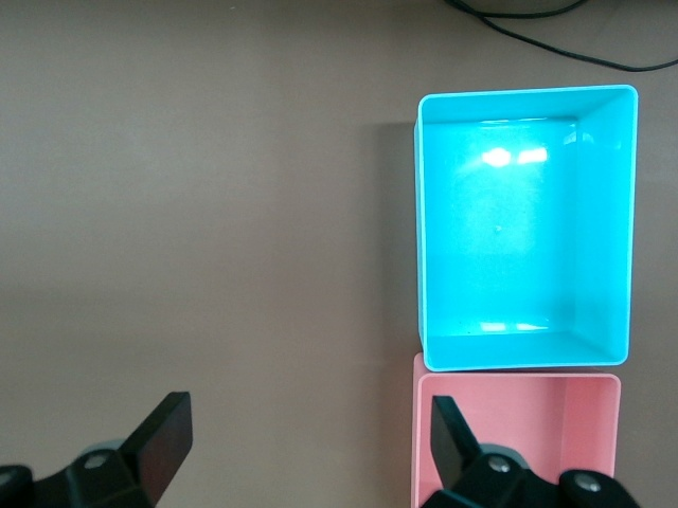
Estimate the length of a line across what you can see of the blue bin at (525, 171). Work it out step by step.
Actual span ≈ 32.1 cm
Opposite edges: (525, 90), (532, 366)
Apparent span = √((532 - 525)² + (366 - 90)²) = 276 px
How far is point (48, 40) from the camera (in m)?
0.555
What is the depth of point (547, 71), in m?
0.540
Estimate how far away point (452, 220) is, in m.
0.566
